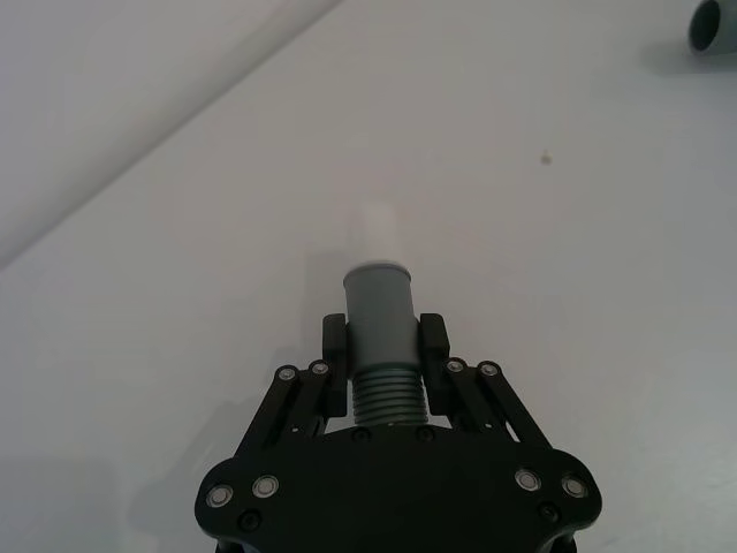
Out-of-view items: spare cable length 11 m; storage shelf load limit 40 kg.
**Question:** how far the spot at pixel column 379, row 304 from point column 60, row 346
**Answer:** 0.122 m

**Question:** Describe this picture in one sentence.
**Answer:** A black two-fingered gripper holds a grey cylindrical piece with a ridged section over a pale surface, with part of another grey tube at the top right.

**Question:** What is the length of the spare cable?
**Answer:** 11 m

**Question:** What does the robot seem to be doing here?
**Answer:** Gripping a grey tubular part

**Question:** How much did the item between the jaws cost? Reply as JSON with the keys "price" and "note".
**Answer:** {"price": null, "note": "The price can't be told from the photo."}

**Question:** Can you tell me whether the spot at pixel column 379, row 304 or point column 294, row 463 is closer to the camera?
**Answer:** point column 294, row 463

